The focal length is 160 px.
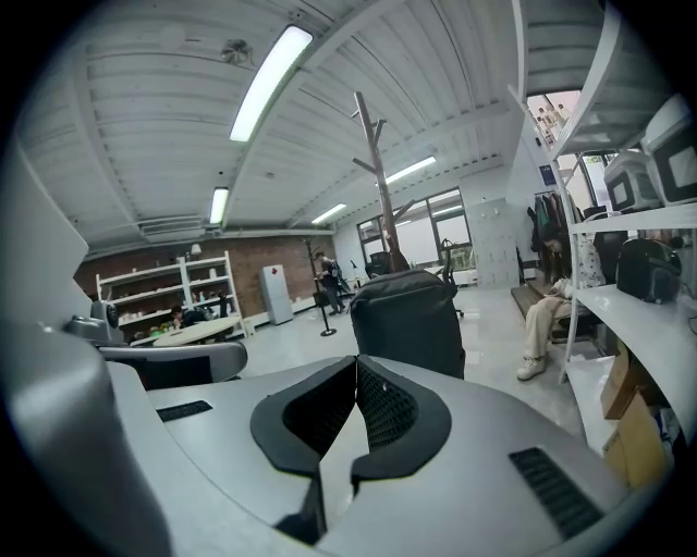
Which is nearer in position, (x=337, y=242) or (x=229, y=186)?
(x=229, y=186)

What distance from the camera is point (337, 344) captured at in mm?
2307

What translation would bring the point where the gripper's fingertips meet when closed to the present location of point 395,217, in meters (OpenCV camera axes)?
(0.141, -0.245, 0.391)

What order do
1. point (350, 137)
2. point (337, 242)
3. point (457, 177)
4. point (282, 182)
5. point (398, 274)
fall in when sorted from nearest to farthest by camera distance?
point (398, 274)
point (350, 137)
point (282, 182)
point (457, 177)
point (337, 242)

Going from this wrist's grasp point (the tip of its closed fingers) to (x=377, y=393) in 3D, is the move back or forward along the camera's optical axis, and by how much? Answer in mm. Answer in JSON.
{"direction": "back", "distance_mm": 26}

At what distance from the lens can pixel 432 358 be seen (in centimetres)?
37.6

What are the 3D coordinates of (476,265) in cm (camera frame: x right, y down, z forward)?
(260.5, -23.9, 301.7)

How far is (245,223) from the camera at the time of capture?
387.9 cm

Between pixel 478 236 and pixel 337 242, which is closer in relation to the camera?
pixel 478 236

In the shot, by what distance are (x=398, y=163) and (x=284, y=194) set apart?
2443 mm

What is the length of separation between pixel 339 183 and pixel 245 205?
210.6 centimetres

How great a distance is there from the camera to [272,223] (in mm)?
4341

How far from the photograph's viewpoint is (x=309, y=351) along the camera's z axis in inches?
86.44

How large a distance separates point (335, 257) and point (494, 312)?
4.879 m

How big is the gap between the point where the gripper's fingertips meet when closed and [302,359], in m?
2.245

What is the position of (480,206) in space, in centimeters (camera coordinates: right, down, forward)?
(261.4, -146.6, 273.2)

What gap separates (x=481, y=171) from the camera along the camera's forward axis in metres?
2.783

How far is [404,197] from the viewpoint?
4.181 m

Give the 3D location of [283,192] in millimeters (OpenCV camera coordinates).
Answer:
(-1469, -1792, 3071)

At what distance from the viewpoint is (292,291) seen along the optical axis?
469.5 cm

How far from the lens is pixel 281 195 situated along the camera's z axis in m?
3.182

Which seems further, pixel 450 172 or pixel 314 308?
pixel 314 308

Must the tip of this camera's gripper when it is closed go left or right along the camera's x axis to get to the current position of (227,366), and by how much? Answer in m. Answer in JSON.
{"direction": "left", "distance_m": 0.079}

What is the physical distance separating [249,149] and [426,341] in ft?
7.956

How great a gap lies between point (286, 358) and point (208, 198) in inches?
124.66

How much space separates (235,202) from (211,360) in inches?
154.47

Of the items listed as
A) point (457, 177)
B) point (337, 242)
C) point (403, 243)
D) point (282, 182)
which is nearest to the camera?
point (282, 182)
